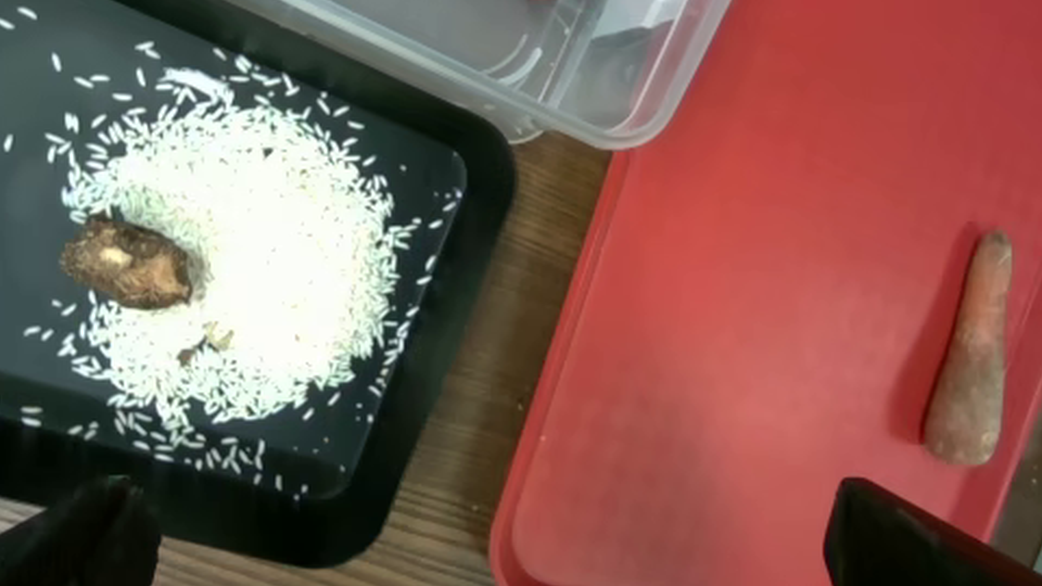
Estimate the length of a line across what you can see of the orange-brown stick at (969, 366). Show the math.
Physical size ≈ 12.4 cm
Endpoints: (957, 464), (986, 235)
Apparent size = sqrt((986 - 957)^2 + (464 - 235)^2) = 231 px
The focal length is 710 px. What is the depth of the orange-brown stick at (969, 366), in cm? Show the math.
Depth = focal length * physical size / apparent size = 710 * 12.4 / 231 = 38.1 cm
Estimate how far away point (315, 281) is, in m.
0.292
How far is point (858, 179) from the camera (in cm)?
35.9
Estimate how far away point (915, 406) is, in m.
0.391
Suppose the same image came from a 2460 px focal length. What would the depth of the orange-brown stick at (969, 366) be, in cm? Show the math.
Depth = focal length * physical size / apparent size = 2460 * 12.4 / 231 = 132.1 cm
